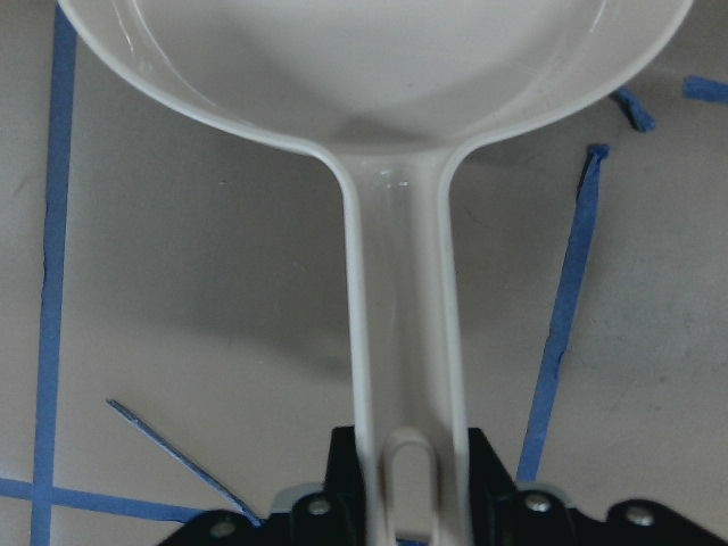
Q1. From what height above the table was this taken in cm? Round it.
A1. Approx. 24 centimeters.

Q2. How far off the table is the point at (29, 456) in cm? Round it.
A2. Approx. 0 centimeters.

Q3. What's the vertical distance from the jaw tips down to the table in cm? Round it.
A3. Approx. 9 centimeters.

